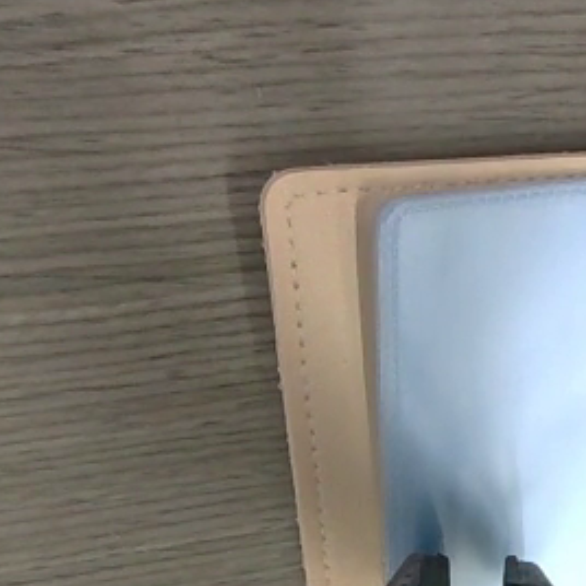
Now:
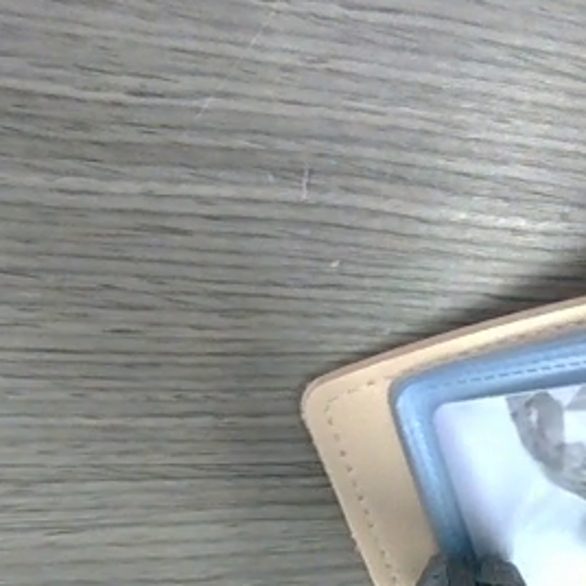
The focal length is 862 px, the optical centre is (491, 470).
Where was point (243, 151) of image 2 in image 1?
out of view
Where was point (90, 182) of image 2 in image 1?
out of view
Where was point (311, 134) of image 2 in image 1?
out of view
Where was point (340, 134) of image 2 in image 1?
out of view
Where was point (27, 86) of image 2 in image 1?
out of view
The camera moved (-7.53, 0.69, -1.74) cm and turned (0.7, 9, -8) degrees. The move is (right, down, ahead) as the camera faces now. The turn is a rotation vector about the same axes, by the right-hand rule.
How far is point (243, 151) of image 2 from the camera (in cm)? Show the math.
Same point in image 1: out of view, so can't triangulate
Estimated depth ~ 11.0 cm
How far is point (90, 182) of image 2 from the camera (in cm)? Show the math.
Same point in image 1: out of view, so can't triangulate
Estimated depth ~ 10.5 cm
